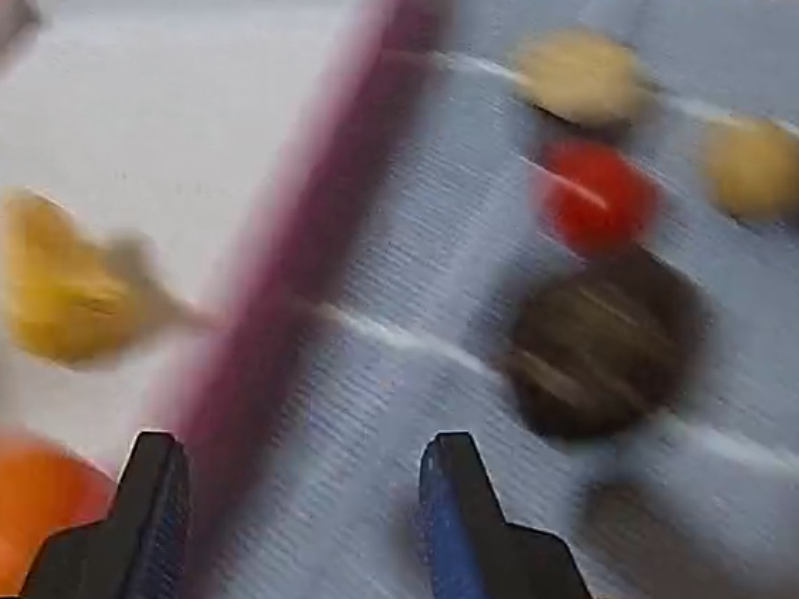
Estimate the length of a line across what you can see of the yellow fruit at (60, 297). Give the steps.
Physical span ≈ 4.5 cm
Edge pixels: (0, 225), (111, 358)
Span in pixels = √((111 − 0)² + (358 − 225)²) = 173 px
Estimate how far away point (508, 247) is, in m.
0.215
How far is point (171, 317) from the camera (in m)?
0.225
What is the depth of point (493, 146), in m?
0.244
